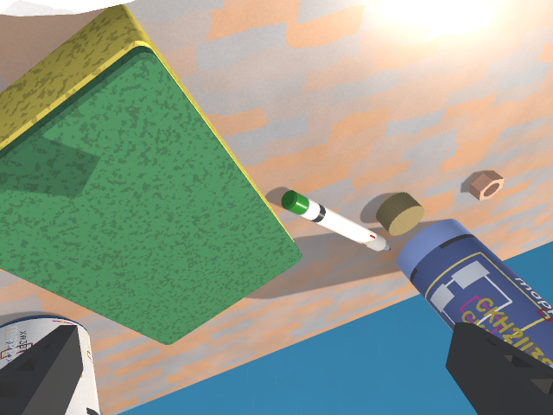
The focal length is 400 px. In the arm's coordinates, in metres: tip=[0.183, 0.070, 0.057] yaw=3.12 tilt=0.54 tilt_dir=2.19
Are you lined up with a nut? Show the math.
Nut: pixel (486, 185)
Where the gripper would land: (199, 206)
Error right in the picture ≈ 0.189 m
Error up in the picture ≈ -0.072 m (as if seen from straight overhead; perspective puts the point's pixel above the landing spot)
Picture right, in the arm's axes = (cos(yaw), sin(yaw)) = (cos(3.12), sin(3.12)) = (-1.000, 0.022)
Picture up, in the arm's axes = (-sin(yaw), cos(yaw)) = (-0.022, -1.000)
Move = error right × picture right + error up × picture up = 0.189 × (-1.000, 0.022) + (-0.072) × (-0.022, -1.000) = (-0.187, 0.076) m
Target = tip + move = (0.183, 0.070) + (-0.187, 0.076) = (-0.004, 0.146) m
Distance to move = √((-0.187)² + 0.076²) = 0.202 m
Lined up (within 0.02 m)? 0.202 ≥ 0.02, so no
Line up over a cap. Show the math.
Cap: pixel (399, 213)
Where the gripper would land: (199, 206)
Error right in the picture ≈ 0.122 m
Error up in the picture ≈ -0.069 m
Picture right, in the arm's axes = (cos(yaw), sin(yaw)) = (cos(3.12), sin(3.12)) = (-1.000, 0.022)
Picture up, in the arm's axes = (-sin(yaw), cos(yaw)) = (-0.022, -1.000)
Move = error right × picture right + error up × picture up = 0.122 × (-1.000, 0.022) + (-0.069) × (-0.022, -1.000) = (-0.120, 0.072) m
Target = tip + move = (0.183, 0.070) + (-0.120, 0.072) = (0.063, 0.142) m
Distance to move = √((-0.120)² + 0.072²) = 0.140 m
Lined up already (within 0.02 m)? 0.140 ≥ 0.02, so no
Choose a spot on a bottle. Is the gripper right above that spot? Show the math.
Bottle: pixel (490, 296)
Where the gripper would land: (199, 206)
Error right in the picture ≈ 0.164 m
Error up in the picture ≈ -0.109 m
Picture right, in the arm's axes = (cos(yaw), sin(yaw)) = (cos(3.12), sin(3.12)) = (-1.000, 0.022)
Picture up, in the arm's axes = (-sin(yaw), cos(yaw)) = (-0.022, -1.000)
Move = error right × picture right + error up × picture up = 0.164 × (-1.000, 0.022) + (-0.109) × (-0.022, -1.000) = (-0.162, 0.113) m
Target = tip + move = (0.183, 0.070) + (-0.162, 0.113) = (0.021, 0.183) m
Distance to move = √((-0.162)² + 0.113²) = 0.198 m
Lined up (within 0.02 m)? 0.198 ≥ 0.02, so no
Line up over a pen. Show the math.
Pen: pixel (332, 220)
Where the gripper would land: (199, 206)
Error right in the picture ≈ 0.078 m
Error up in the picture ≈ -0.062 m
Picture right, in the arm's axes = (cos(yaw), sin(yaw)) = (cos(3.12), sin(3.12)) = (-1.000, 0.022)
Picture up, in the arm's axes = (-sin(yaw), cos(yaw)) = (-0.022, -1.000)
Move = error right × picture right + error up × picture up = 0.078 × (-1.000, 0.022) + (-0.062) × (-0.022, -1.000) = (-0.077, 0.064) m
Target = tip + move = (0.183, 0.070) + (-0.077, 0.064) = (0.106, 0.134) m
Distance to move = √((-0.077)² + 0.064²) = 0.100 m
Lined up already (within 0.02 m)? 0.100 ≥ 0.02, so no
